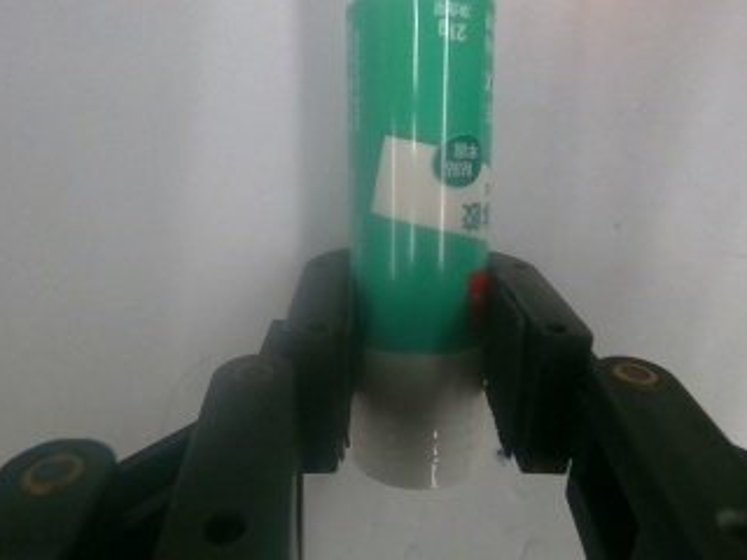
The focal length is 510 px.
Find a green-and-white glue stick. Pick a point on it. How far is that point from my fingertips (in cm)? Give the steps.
Where the fingertips would meet: pixel (415, 309), depth ≈ 11.2 cm
Green-and-white glue stick: pixel (419, 40), depth ≈ 7.3 cm
Ahead = object depth − fingertip depth = 7.3 − 11.2 = -3.9 cm
Right of the fingertips ≈ -0.2 cm
Down from the fingertips ≈ -4.1 cm
Distance = √(ahead² + right² + down²) = √((-3.9)² + (-0.2)² + (-4.1)²) = 5.7 cm
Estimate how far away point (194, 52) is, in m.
0.098
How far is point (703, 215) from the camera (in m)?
0.117
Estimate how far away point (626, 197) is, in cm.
11.4
